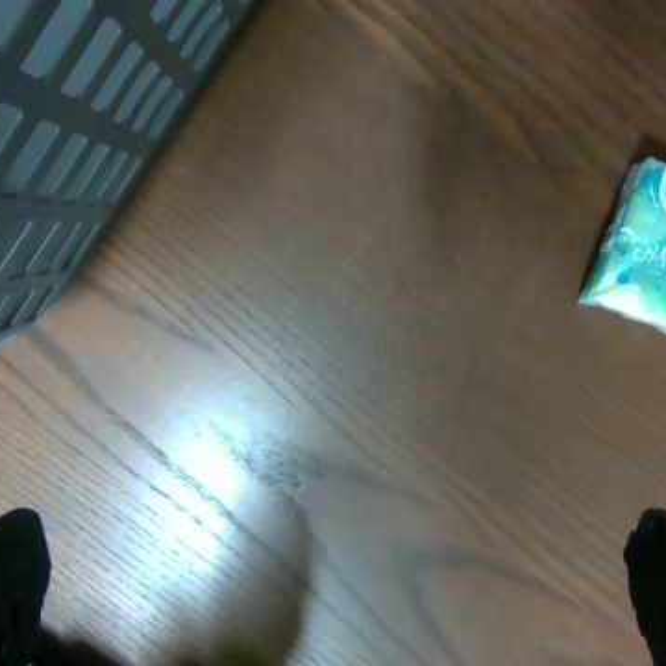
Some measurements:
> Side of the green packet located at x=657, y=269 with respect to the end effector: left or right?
Right.
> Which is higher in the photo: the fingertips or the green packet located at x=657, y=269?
The green packet located at x=657, y=269.
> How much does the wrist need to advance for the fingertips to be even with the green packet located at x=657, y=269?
Approximately 19.8 centimetres.
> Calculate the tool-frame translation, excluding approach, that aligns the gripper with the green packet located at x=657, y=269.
15.5 centimetres to the right; 2.5 centimetres down.
